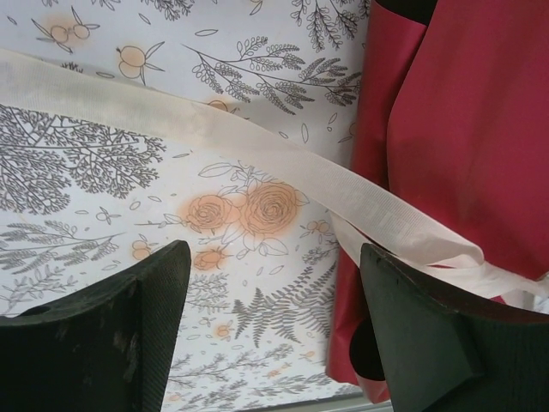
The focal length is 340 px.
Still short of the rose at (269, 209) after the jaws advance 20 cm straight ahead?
No.

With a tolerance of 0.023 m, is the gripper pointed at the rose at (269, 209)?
No.

